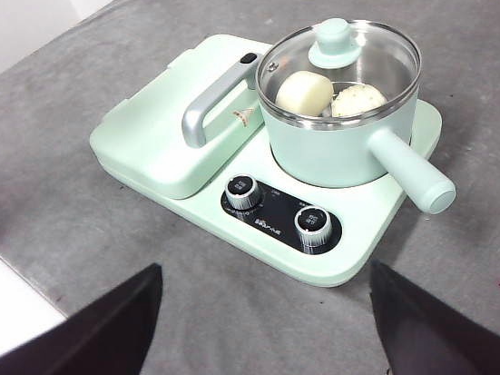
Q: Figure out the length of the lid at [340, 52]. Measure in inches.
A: 6.0 inches.
